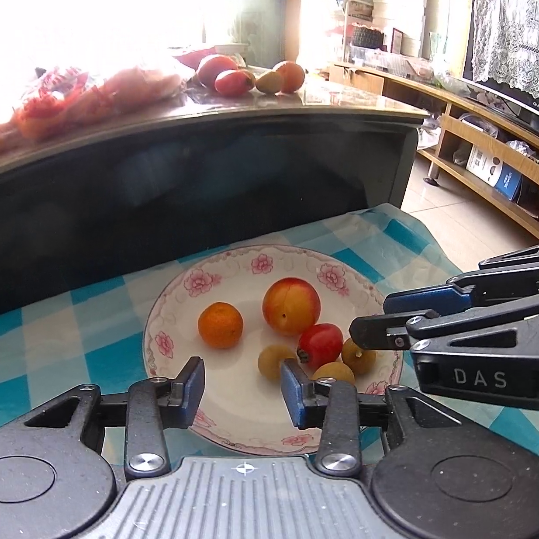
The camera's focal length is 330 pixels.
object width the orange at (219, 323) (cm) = 3
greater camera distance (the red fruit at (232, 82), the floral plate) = red fruit
